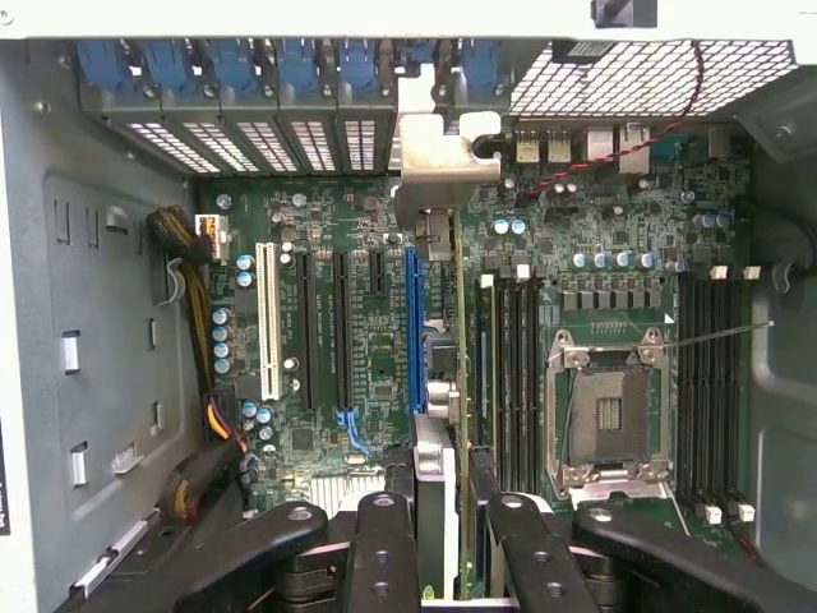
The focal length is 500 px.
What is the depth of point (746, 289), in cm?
30.2
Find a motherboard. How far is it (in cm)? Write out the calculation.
Position in the image: (336, 322)
Edge pixels: (214, 325), (693, 350)
Apparent size = sqrt((693 - 214)**2 + (350 - 325)**2) = 480 px
Real size ~ 28.1 cm
Depth = focal length * real size / apparent size = 500 * 28.1 / 480 = 29.3 cm
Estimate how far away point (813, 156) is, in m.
0.26
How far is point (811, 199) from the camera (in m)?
0.26
